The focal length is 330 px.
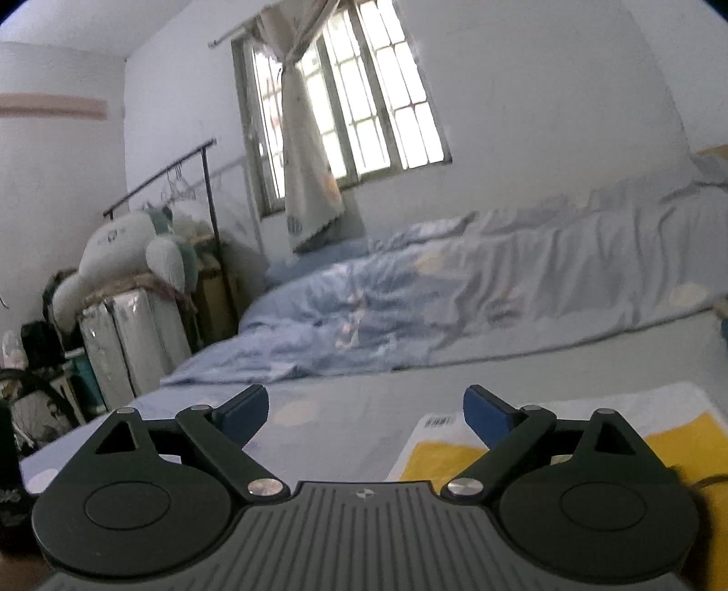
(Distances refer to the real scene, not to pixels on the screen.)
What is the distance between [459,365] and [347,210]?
1.05m

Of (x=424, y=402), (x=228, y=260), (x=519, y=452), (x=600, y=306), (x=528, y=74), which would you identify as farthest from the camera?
(x=228, y=260)

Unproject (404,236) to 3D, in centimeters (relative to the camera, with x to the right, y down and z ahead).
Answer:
(15.0, -26.8, 124.7)

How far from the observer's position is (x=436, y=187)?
1.32 metres

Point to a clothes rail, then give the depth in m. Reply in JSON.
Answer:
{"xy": [159, 177], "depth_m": 1.575}

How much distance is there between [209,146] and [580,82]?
1.74 metres

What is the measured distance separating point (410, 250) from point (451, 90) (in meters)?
0.81

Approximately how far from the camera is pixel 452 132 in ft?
4.09

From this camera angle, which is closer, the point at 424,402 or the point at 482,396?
the point at 482,396

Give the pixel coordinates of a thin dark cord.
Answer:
[710, 481]

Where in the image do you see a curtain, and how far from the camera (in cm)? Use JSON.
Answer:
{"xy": [309, 150], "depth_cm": 135.7}

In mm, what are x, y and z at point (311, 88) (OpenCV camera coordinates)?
(-266, -1115, 1455)

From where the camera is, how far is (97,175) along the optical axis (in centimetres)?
166.0

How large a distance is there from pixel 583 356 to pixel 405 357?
1.105 ft

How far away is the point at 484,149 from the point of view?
1218 mm

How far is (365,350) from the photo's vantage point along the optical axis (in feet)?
2.46

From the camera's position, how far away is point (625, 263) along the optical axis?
0.65 meters

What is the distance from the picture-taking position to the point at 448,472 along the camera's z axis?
285mm

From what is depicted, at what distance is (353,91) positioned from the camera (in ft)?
4.76

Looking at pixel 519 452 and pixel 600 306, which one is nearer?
pixel 519 452
